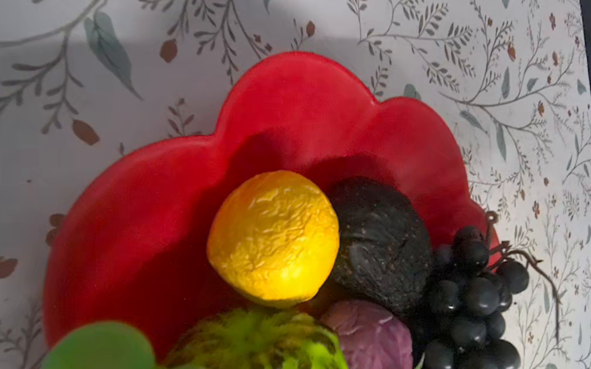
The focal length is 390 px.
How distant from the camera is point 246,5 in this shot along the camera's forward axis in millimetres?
220

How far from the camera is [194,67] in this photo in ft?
0.66

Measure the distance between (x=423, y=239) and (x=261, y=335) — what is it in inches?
3.87

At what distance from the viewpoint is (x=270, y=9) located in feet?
0.74

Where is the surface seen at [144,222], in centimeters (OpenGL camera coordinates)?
(-5.0, -1.3, -14.3)

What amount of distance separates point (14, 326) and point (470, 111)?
0.32 meters

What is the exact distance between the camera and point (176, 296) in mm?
167

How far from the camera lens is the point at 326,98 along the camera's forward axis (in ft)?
0.60

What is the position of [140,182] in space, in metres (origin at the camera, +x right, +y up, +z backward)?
(-0.048, 0.000, -0.134)

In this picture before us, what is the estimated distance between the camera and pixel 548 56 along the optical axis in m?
0.42

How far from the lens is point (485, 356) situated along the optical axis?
171 mm

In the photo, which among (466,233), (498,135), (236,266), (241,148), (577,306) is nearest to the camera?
(236,266)

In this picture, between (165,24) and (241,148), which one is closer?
(241,148)

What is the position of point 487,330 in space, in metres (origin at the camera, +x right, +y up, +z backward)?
(0.100, -0.071, -0.186)

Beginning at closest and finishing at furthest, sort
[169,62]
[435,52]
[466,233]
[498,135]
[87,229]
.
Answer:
[87,229]
[169,62]
[466,233]
[435,52]
[498,135]

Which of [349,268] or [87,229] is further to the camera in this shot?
[349,268]

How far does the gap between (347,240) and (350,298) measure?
0.119 ft

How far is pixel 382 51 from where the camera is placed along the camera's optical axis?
0.896 feet

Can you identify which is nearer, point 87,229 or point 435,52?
point 87,229

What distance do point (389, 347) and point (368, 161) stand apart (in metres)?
0.10

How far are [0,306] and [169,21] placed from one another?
0.412 feet

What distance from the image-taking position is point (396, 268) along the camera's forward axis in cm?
18.6

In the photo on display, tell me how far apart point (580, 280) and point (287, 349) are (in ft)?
1.52
